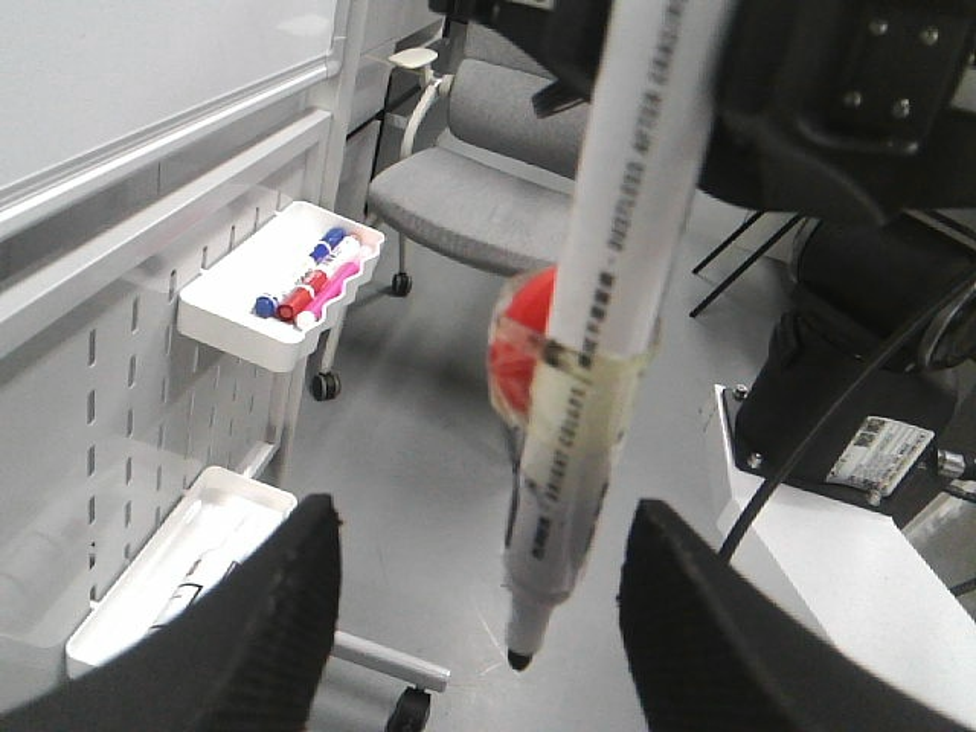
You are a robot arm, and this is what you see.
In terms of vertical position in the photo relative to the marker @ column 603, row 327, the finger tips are further down.
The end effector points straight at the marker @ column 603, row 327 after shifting 2cm right and 4cm up.
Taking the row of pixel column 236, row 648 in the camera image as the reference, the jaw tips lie above it.
